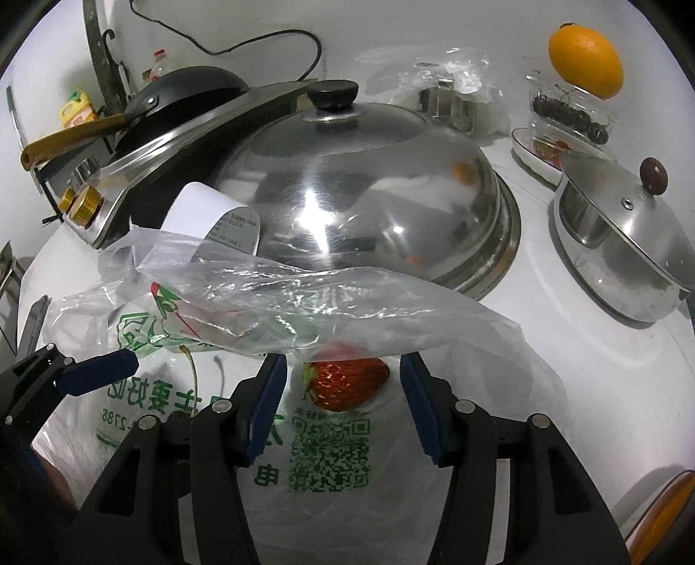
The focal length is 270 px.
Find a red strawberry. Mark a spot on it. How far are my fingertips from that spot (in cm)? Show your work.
Where the fingertips would meet: pixel (345, 358), depth ≈ 12.9 cm
Red strawberry: pixel (336, 385), depth ≈ 11.4 cm
Forward = object depth − fingertip depth = 11.4 − 12.9 = -1.5 cm
Right of the fingertips ≈ -0.4 cm
Down from the fingertips ≈ 0.9 cm
Distance = √(forward² + right² + down²) = √((-1.5)² + (-0.4)² + 0.9²) = 1.8 cm
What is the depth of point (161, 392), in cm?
13.3
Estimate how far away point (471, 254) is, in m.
0.17
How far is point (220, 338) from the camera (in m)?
0.11
